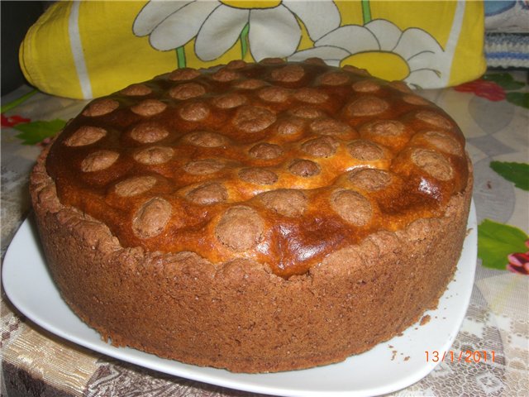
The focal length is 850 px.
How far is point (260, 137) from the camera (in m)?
0.533
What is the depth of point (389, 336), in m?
0.486
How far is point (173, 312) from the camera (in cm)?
45.8
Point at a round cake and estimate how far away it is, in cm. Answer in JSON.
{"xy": [255, 214], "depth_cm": 46.0}
